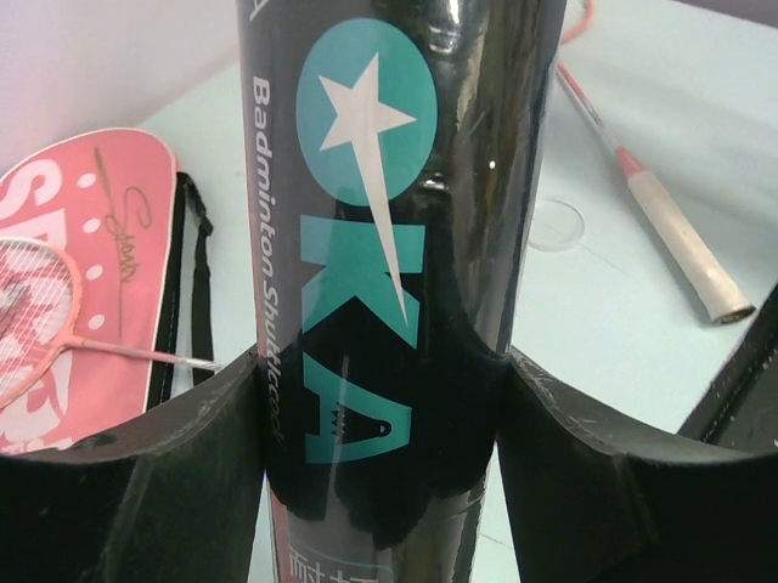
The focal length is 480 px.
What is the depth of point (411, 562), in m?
0.117
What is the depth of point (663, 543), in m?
0.058
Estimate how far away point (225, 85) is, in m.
0.648
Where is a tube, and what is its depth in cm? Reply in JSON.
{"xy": [395, 112], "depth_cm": 7.9}
